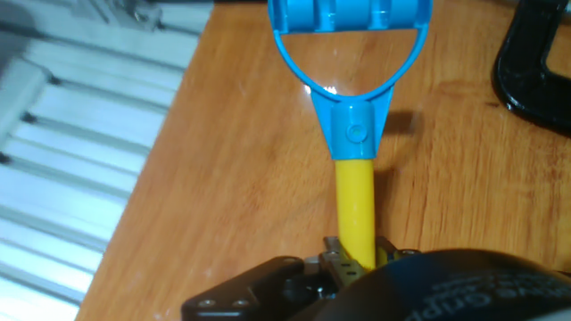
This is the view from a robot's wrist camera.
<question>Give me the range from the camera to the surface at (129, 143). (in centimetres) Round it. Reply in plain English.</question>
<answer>Along the camera's viewing axis, the surface at (129, 143) is 38 cm out.</answer>
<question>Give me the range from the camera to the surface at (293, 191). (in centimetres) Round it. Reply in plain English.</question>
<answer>Along the camera's viewing axis, the surface at (293, 191) is 35 cm out.</answer>
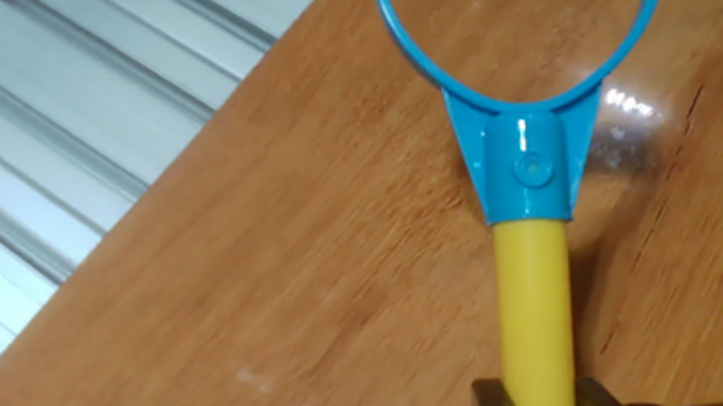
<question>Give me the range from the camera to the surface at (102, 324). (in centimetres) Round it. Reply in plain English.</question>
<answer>Along the camera's viewing axis, the surface at (102, 324) is 32 cm out.</answer>
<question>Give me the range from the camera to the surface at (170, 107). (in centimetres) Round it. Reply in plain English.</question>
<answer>Along the camera's viewing axis, the surface at (170, 107) is 37 cm out.</answer>
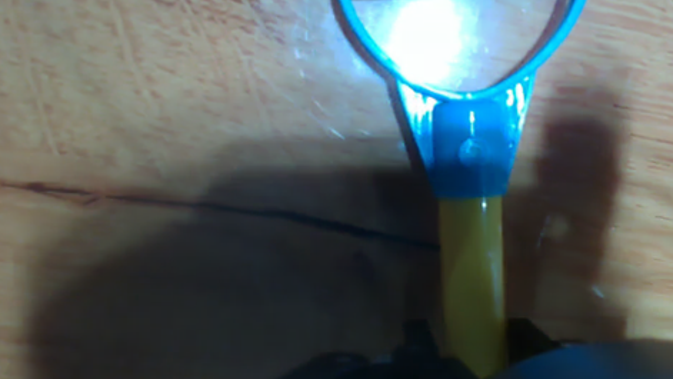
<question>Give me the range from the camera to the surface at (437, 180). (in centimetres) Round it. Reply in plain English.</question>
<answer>Along the camera's viewing axis, the surface at (437, 180) is 19 cm out.</answer>
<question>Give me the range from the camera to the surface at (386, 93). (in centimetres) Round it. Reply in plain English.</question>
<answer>Along the camera's viewing axis, the surface at (386, 93) is 21 cm out.</answer>
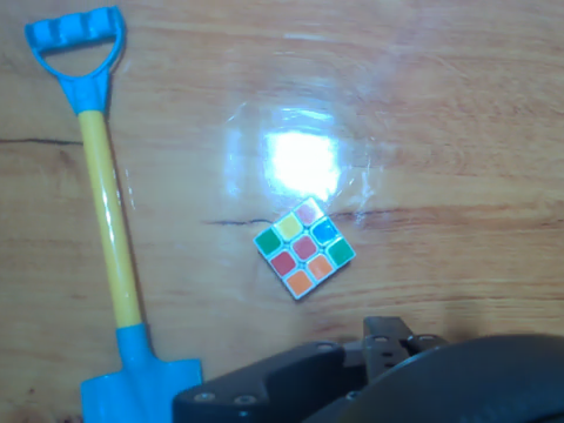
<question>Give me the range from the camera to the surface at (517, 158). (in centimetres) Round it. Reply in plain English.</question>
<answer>Along the camera's viewing axis, the surface at (517, 158) is 44 cm out.</answer>
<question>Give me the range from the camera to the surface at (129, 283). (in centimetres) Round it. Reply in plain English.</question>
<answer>Along the camera's viewing axis, the surface at (129, 283) is 42 cm out.</answer>
